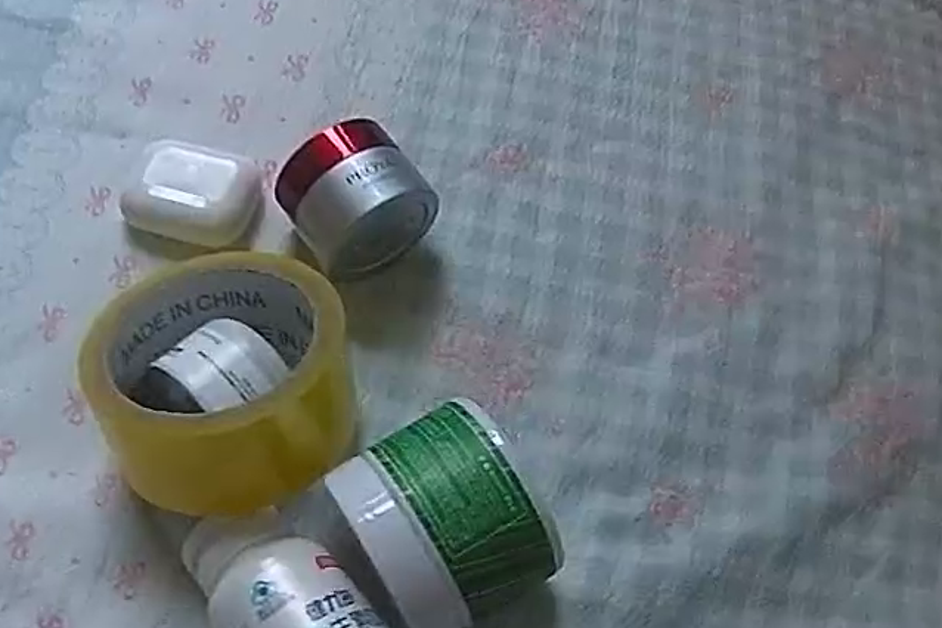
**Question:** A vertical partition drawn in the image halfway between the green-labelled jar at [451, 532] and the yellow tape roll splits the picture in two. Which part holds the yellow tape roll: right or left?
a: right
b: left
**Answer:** b: left

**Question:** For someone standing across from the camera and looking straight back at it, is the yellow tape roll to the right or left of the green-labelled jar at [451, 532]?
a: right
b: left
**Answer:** a: right

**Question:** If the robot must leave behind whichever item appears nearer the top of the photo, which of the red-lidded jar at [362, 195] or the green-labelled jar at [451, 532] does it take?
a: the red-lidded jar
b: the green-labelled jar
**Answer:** b: the green-labelled jar

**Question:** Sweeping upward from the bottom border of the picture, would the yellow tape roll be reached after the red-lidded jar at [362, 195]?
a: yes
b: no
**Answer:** b: no

